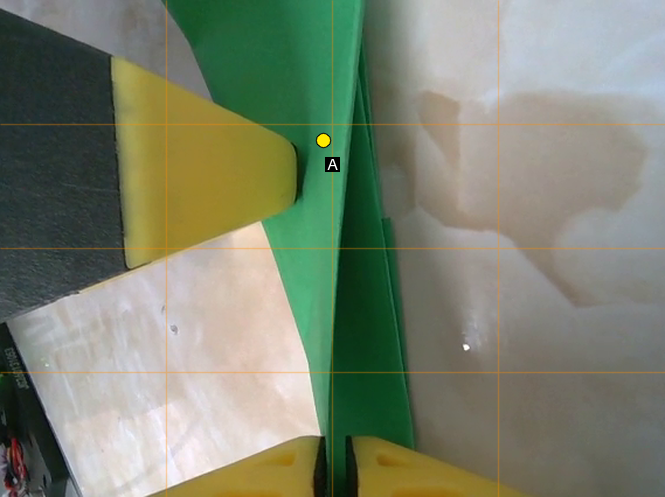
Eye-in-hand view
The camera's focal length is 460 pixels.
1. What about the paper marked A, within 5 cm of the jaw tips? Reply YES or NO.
NO
